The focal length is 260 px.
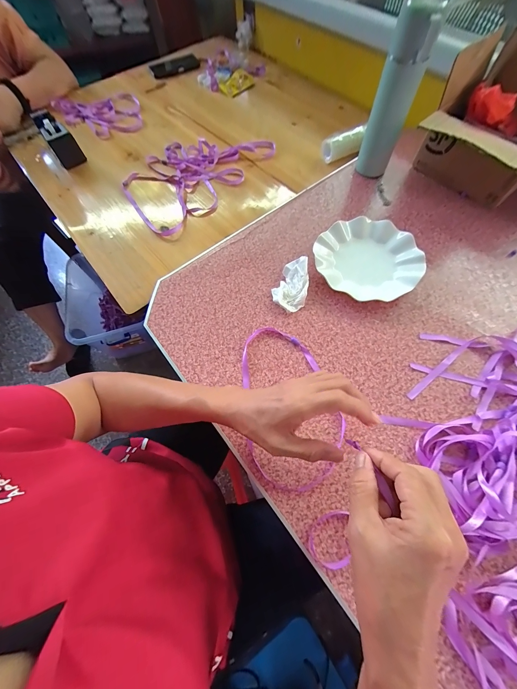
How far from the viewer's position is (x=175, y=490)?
0.322 metres

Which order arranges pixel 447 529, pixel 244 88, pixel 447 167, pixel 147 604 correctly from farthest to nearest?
pixel 244 88 > pixel 447 167 > pixel 147 604 > pixel 447 529

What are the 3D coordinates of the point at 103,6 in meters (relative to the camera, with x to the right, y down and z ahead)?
(-0.782, -1.712, 1.292)

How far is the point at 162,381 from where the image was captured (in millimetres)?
355

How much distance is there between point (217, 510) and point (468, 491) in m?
0.359

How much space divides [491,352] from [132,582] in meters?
0.531

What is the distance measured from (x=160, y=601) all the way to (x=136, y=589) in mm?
27

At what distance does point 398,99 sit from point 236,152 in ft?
1.193

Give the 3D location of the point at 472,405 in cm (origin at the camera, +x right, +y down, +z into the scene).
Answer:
(30.8, 8.8, 36.8)

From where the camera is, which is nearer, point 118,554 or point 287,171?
point 118,554

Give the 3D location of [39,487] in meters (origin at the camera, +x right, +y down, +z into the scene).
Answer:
(-0.167, 0.108, 0.194)

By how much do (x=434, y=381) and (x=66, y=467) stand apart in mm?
465

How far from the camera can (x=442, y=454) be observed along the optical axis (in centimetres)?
33.9

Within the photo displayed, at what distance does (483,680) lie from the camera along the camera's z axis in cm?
25.4

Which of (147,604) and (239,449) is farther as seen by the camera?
(239,449)

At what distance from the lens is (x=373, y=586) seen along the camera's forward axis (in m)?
0.177

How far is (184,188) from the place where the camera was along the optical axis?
0.608 metres

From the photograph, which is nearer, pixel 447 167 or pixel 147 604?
pixel 147 604

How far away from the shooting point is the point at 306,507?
0.327m

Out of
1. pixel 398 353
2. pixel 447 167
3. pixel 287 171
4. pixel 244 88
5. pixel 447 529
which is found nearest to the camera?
pixel 447 529

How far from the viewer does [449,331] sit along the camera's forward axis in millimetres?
416

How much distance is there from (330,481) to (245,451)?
11.9 centimetres

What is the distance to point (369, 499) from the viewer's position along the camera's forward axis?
8.17 inches
